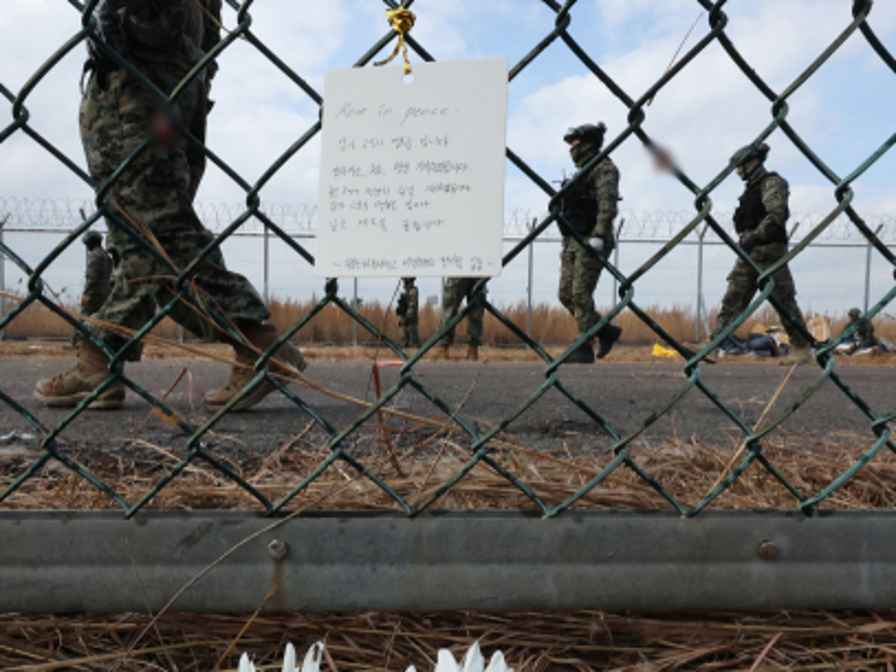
> Estimate depth: the camouflage uniform pants located at (157,214).
(a) 0.54 meters (b) 1.49 meters (c) 0.89 meters (d) 2.47 meters
d
